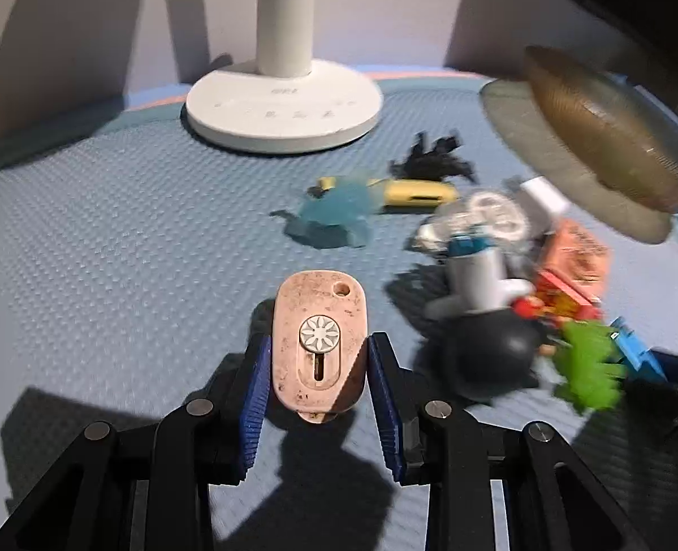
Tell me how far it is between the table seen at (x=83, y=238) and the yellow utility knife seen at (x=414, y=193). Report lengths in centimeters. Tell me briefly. Just about 18.8 cm.
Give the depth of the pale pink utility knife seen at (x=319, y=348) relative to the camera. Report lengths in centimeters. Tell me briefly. Looks like 11.4 cm.
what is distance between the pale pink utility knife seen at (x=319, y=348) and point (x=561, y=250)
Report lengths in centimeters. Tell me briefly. About 14.5 cm apart.
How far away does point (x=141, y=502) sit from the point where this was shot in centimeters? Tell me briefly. 8.9 cm or so.
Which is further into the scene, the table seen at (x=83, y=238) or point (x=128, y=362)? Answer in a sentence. The table seen at (x=83, y=238) is farther.
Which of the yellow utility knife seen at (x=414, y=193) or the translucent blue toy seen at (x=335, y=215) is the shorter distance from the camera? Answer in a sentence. The translucent blue toy is nearer.
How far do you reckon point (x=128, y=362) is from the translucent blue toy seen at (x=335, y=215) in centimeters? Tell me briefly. Looks like 11.4 cm.
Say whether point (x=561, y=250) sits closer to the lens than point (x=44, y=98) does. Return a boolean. true
